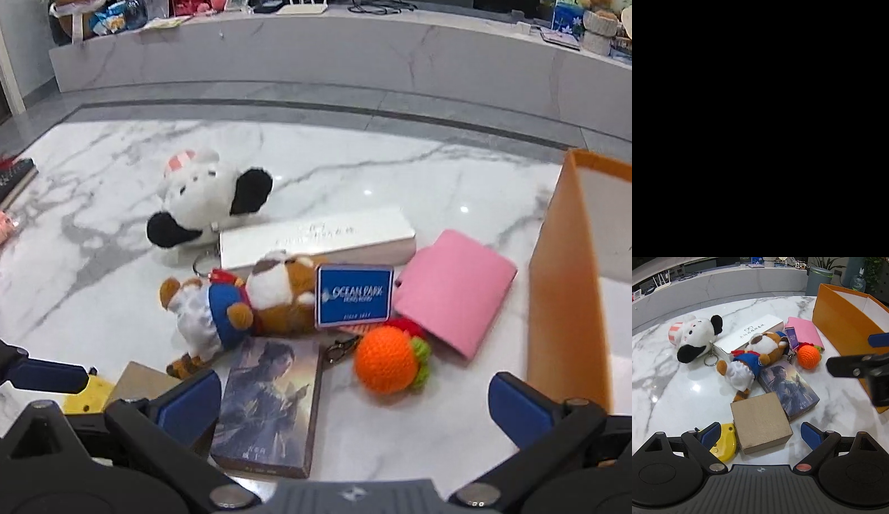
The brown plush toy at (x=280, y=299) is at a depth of two hundred fifty-eight millimetres.
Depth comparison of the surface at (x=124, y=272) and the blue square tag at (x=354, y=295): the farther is the surface at (x=124, y=272).
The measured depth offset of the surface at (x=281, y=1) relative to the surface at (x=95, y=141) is nine hundred eighty millimetres.
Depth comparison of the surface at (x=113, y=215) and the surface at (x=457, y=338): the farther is the surface at (x=113, y=215).
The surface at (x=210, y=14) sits one thousand six hundred seventy-seven millimetres from the camera.
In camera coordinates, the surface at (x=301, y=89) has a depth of one thousand six hundred nine millimetres.
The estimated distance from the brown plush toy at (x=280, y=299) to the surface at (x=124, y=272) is one hundred ninety-three millimetres.
